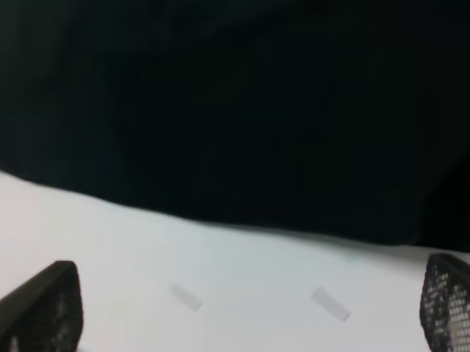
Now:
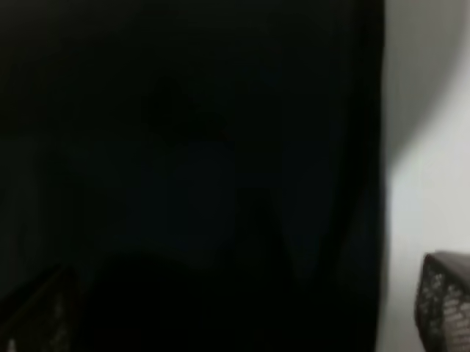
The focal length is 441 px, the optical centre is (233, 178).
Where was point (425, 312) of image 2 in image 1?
on the gripper
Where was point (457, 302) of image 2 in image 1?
on the gripper
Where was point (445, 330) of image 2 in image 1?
on the gripper
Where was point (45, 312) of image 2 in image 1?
on the gripper
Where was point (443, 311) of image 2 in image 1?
on the gripper
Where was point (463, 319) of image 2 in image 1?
on the gripper
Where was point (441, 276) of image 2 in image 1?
on the gripper
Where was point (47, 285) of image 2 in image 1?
on the gripper
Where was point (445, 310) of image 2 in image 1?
on the gripper
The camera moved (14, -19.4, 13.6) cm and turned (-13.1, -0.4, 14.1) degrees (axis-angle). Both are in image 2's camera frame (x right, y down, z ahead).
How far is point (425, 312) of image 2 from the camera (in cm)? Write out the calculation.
Match in image 1: it moves with the camera, so can't triangulate
Estimated depth ≈ 11.6 cm
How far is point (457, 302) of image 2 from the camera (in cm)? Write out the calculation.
Match in image 1: it moves with the camera, so can't triangulate
Estimated depth ≈ 10.2 cm
